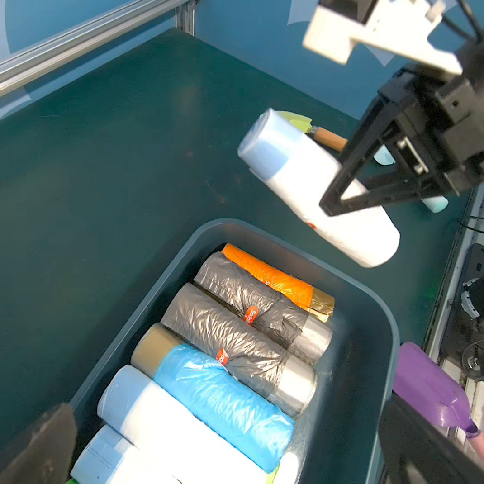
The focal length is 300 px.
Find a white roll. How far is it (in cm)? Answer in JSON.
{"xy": [137, 407], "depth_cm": 25.2}
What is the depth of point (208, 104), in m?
0.592
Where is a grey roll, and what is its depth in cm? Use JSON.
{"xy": [272, 372], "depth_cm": 27.1}
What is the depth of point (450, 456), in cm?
6.9
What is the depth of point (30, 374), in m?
0.329
